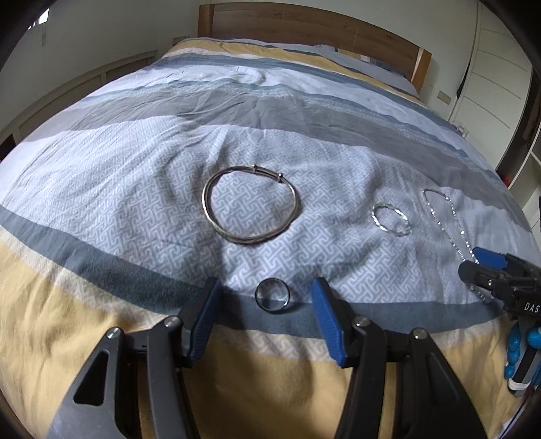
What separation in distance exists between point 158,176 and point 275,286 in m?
0.119

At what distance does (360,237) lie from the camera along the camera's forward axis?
135 mm

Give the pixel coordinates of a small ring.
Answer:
(272,299)

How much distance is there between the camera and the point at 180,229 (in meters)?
0.121

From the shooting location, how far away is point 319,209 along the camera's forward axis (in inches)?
5.79

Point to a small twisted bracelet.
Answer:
(390, 219)

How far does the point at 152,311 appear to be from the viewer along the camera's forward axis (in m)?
0.085

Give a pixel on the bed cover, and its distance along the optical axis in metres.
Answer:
(135, 189), 0.132 metres

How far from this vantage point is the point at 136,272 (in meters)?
0.096

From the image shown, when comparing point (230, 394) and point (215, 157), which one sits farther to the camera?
point (215, 157)

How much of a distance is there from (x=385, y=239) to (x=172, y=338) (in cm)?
14.7

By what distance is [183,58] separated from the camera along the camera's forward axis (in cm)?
72.2

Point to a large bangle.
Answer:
(251,204)

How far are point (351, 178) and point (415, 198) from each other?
0.083m

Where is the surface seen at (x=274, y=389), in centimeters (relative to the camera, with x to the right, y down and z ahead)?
(0.3, 7.5, 7.5)

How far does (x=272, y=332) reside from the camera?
3.72 inches

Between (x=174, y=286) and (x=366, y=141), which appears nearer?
(x=174, y=286)

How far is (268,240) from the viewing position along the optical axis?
128 millimetres

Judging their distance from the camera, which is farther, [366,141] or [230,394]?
[366,141]

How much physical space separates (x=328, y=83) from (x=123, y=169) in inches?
24.11

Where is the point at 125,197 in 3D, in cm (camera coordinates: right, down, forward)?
(-10.4, -2.2, 12.6)
